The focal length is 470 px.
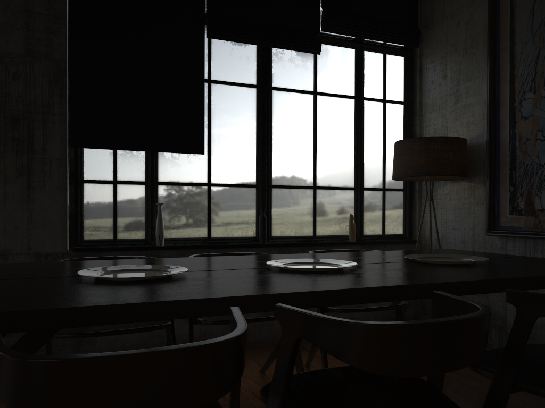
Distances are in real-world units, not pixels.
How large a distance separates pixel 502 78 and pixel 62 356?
4600mm

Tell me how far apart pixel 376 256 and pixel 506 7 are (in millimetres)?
2861

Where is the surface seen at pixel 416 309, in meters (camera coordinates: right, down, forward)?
(1.71, 1.08, 5.60)

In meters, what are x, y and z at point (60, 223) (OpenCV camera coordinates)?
(-1.85, 0.04, 4.12)

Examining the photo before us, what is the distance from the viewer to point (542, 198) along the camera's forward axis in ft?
13.4

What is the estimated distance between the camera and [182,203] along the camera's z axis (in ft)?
15.2

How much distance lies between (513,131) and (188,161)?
3.07m

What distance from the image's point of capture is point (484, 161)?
4727mm

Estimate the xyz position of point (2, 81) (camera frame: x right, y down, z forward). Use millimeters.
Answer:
(-2248, -1154, 3934)

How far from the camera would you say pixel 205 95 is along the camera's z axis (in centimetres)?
470

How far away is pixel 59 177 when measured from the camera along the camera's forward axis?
4110 mm

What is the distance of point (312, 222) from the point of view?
517 centimetres

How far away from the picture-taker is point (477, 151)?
481cm

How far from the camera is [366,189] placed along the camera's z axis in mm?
5426

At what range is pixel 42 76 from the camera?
4045mm

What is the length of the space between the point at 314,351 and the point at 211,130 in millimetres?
2364

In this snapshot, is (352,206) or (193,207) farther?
(352,206)

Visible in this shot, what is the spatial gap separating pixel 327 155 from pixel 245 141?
0.97m

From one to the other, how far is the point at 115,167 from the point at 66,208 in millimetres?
572

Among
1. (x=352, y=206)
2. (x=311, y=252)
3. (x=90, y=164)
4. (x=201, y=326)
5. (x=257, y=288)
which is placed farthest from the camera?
(x=352, y=206)

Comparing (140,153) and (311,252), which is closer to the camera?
(311,252)

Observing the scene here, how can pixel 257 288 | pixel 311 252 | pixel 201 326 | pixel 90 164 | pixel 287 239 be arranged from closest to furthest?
pixel 257 288 < pixel 311 252 < pixel 90 164 < pixel 201 326 < pixel 287 239

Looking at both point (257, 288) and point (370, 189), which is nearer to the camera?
point (257, 288)
